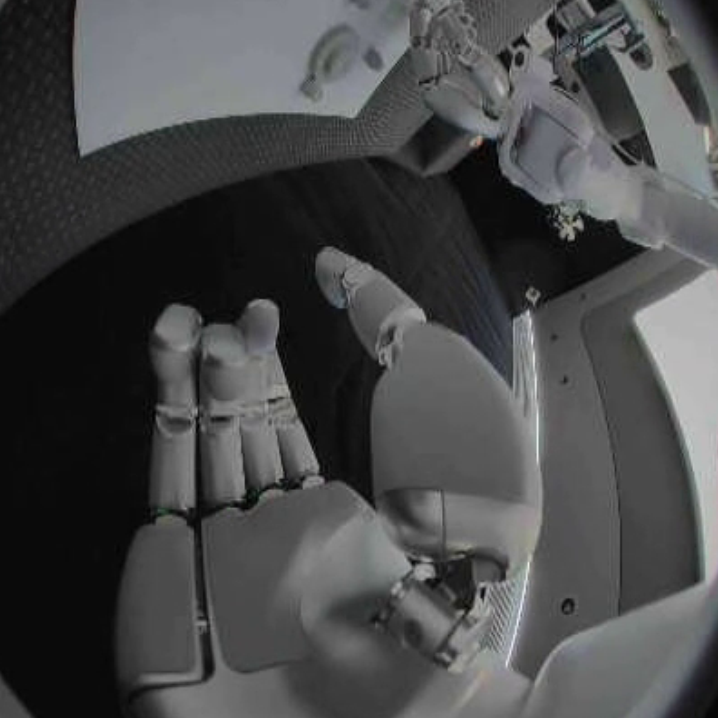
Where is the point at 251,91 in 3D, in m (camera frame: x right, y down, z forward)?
(-0.094, -0.203, 0.161)

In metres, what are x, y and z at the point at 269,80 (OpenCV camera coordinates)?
(-0.078, -0.215, 0.164)

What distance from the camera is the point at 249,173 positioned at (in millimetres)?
276

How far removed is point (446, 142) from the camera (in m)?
1.189

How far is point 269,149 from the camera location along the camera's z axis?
10.42 inches

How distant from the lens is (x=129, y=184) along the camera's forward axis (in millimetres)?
131

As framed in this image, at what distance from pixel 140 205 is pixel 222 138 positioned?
0.102m

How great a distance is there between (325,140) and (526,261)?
321.6 cm

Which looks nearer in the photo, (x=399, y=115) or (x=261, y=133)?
(x=261, y=133)

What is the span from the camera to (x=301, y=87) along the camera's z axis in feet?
0.657

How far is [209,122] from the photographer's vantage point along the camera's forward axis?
155 mm

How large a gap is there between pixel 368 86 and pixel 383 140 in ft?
0.928

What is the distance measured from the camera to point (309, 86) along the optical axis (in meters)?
0.197

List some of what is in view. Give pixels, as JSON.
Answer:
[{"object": "bench", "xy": [60, 218]}, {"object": "task board", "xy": [205, 57]}]

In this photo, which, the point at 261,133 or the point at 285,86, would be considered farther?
the point at 261,133

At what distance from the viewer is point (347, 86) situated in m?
0.253

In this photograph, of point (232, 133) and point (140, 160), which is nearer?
point (140, 160)

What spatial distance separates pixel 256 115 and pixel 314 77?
7.2 centimetres
